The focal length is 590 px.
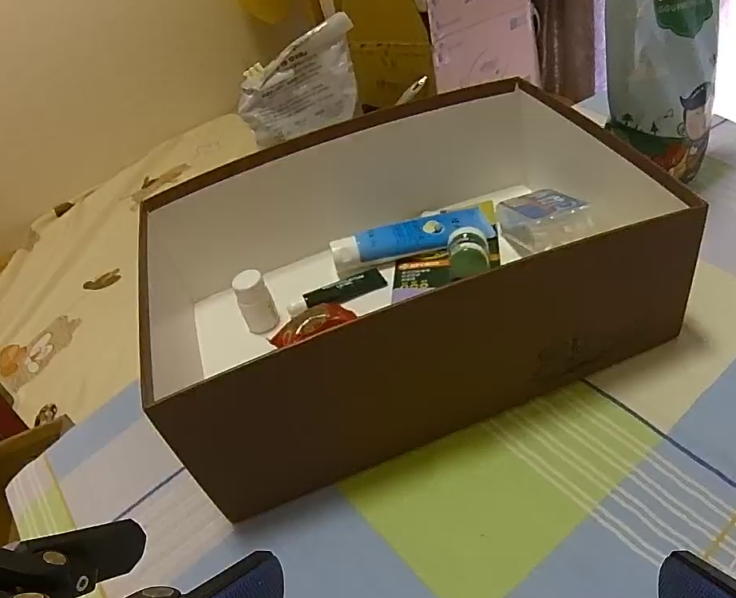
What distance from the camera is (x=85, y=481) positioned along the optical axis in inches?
16.21

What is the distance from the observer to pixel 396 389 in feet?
1.103

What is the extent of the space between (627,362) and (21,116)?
1637mm

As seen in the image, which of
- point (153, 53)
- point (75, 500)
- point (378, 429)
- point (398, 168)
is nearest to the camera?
point (378, 429)

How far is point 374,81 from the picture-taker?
52.44 inches

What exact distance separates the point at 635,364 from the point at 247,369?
26.5 cm

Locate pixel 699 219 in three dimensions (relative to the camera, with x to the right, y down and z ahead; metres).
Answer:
(0.201, -0.057, 0.329)

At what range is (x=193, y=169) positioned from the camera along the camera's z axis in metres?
1.510

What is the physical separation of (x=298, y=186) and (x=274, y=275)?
0.287 ft

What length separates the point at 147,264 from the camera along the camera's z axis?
0.412 metres

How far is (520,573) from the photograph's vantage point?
29.5cm

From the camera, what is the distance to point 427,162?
54.0 centimetres

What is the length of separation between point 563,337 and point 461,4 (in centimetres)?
108.5

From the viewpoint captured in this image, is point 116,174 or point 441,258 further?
point 116,174

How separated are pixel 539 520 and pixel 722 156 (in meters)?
0.489

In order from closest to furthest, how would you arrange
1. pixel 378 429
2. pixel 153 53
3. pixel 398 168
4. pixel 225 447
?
1. pixel 225 447
2. pixel 378 429
3. pixel 398 168
4. pixel 153 53

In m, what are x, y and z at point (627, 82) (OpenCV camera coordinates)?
(0.205, -0.189, 0.442)

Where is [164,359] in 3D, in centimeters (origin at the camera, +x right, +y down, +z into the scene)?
(-12.8, 3.3, 35.7)

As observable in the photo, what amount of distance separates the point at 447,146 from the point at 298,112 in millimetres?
801

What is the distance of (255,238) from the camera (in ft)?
1.741

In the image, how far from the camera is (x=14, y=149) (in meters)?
1.432

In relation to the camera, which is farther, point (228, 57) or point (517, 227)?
point (228, 57)

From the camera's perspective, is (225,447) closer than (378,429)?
Yes
